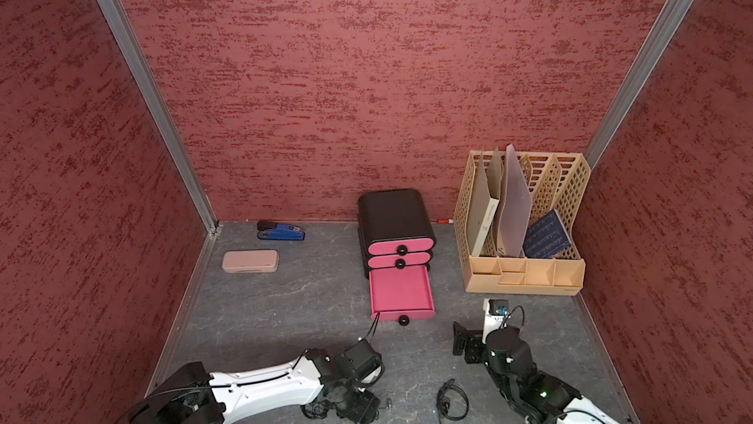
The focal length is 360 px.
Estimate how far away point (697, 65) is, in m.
0.730
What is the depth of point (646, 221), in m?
0.858
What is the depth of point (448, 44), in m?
0.823
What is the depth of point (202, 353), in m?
0.940
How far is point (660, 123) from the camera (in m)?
0.822
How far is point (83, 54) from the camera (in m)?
0.707
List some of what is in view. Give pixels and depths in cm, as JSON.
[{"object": "blue stapler", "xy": [268, 230], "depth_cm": 118.7}, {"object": "pink pencil case", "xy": [233, 261], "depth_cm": 110.4}, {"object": "dark blue notebook", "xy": [550, 237], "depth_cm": 103.1}, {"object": "beige file organizer", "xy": [514, 213], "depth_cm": 104.0}, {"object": "translucent plastic folder", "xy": [514, 210], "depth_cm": 104.9}, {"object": "white booklet", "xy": [493, 205], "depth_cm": 88.0}]
